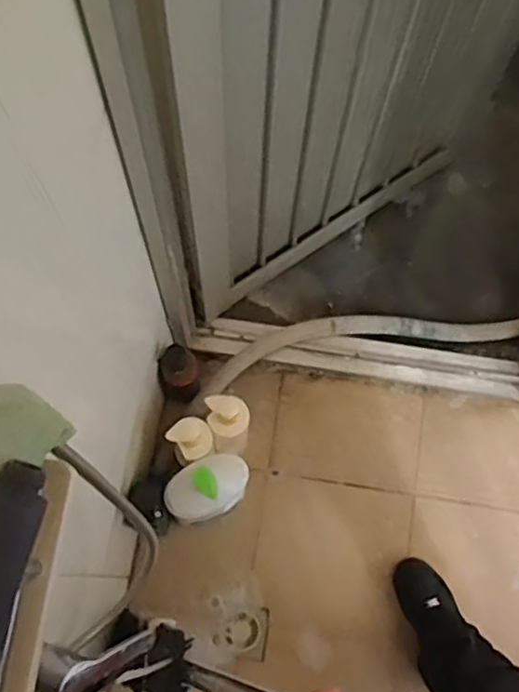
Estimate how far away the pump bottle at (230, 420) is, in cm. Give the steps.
Edge pixels: (227, 394), (227, 453)
Physical span ≈ 10.9 cm
Span in the image = 453 - 394 = 59 px
Focal length ≈ 670 px
Distance from the camera = focal length × physical span / span in the image = 670 × 10.9 / 59 = 123.8 cm
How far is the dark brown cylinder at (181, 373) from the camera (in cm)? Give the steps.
Edge pixels: (178, 343), (178, 402)
Physical span ≈ 11.2 cm
Span in the image = 402 - 343 = 59 px
Distance from the camera = focal length × physical span / span in the image = 670 × 11.2 / 59 = 127.2 cm
